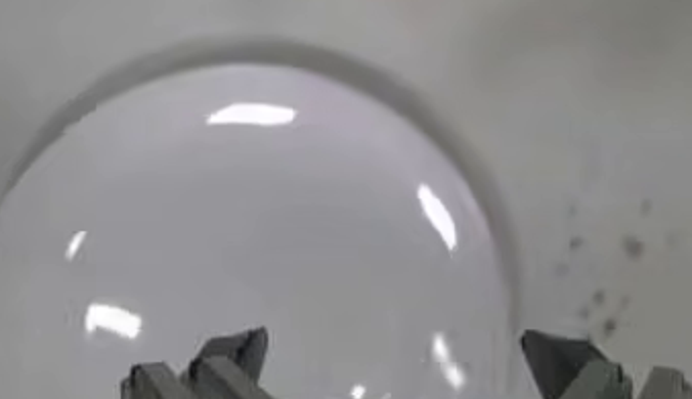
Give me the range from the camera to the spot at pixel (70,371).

41.0cm

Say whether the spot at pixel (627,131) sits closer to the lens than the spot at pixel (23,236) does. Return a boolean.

false

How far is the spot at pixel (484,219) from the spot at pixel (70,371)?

27.6cm

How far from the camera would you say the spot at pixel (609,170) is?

45.8cm

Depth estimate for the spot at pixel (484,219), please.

44.7cm

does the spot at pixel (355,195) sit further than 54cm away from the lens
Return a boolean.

false

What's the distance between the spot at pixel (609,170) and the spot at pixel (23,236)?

37.8cm

